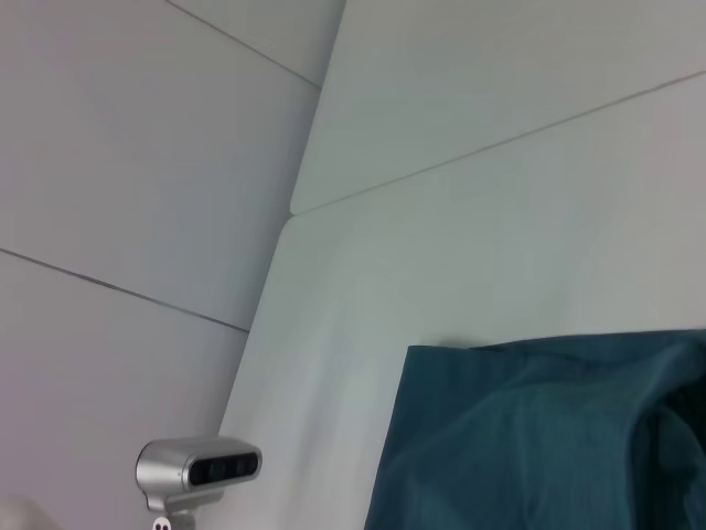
> How far apart, point to point, are the shirt at pixel [530, 431] and point [108, 113] in inches? A rough figure will do.
~27 inches
> What's the depth of the shirt at pixel [530, 431] in this frame in inches? A rough figure will do.
~17 inches
> Estimate depth: point [85, 400]. [inches] A rough figure will do.
~33 inches
> What distance is point [108, 113] from the camera at in inches? A rough figure will do.
~34 inches
> In the actual world, point [594, 490] is how far from point [135, 202] in inches? A rough figure will do.
~27 inches
> Quick one: point [132, 504] nearer the lens than point [351, 303]? Return a boolean.
false
